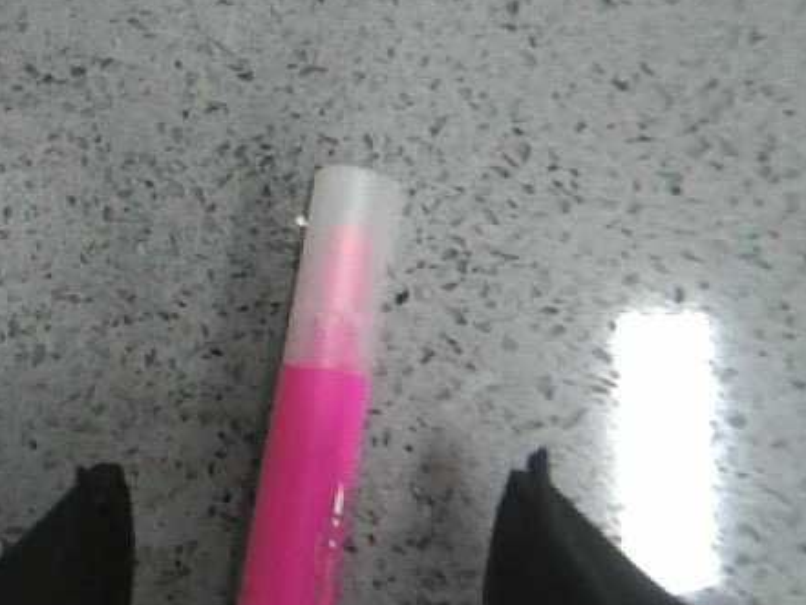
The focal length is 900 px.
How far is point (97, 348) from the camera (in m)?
0.168
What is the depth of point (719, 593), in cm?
14.8
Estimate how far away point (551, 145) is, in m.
0.162
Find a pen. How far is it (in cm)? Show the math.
Position in the image: (318, 423)
Edge pixels: (263, 454), (353, 470)
Apparent size = √((353 − 263)² + (470 − 454)²) = 91 px
True size ≈ 1.5 cm
Depth = focal length × true size / apparent size = 900 × 1.5 / 91 = 14.8 cm
